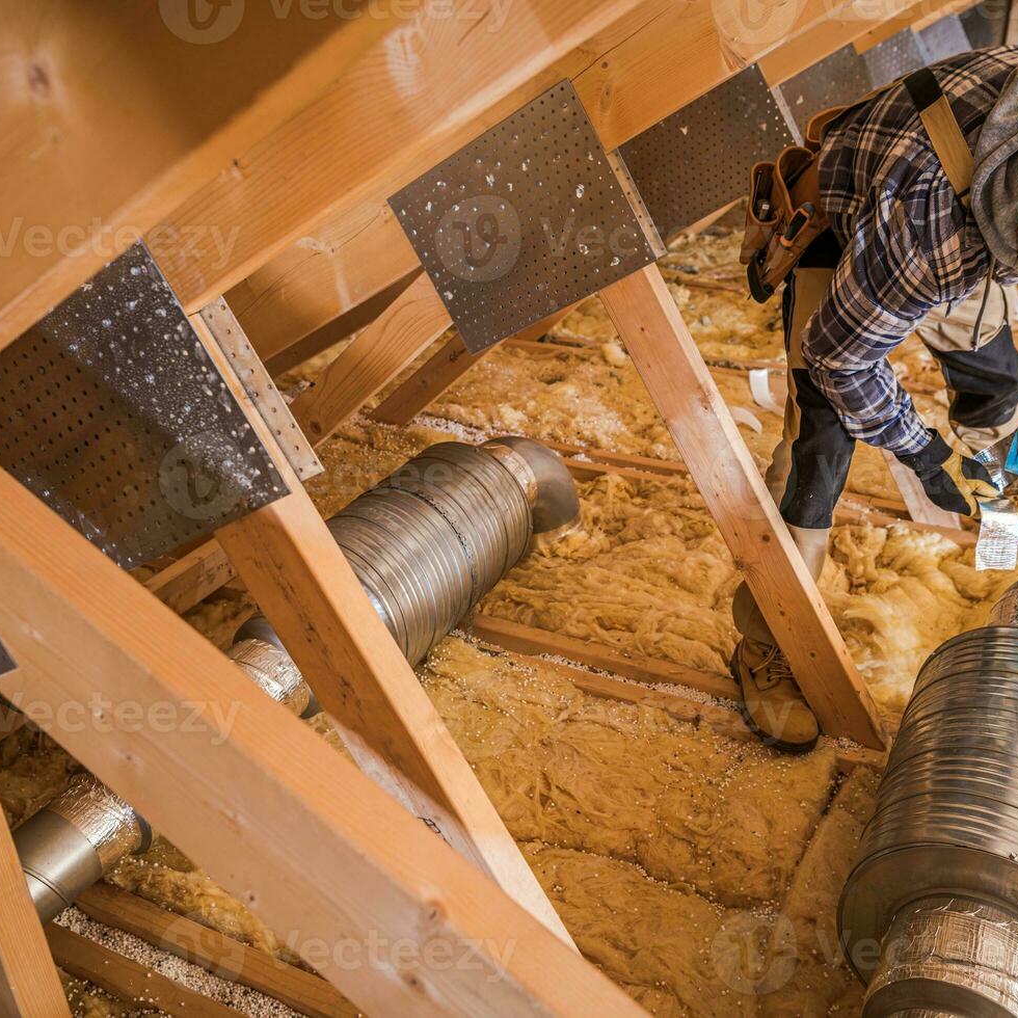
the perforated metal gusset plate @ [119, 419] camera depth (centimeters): 106
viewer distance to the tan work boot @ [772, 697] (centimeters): 173
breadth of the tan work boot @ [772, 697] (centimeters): 10
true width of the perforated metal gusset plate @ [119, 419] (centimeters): 27
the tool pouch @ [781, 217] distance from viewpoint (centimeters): 161
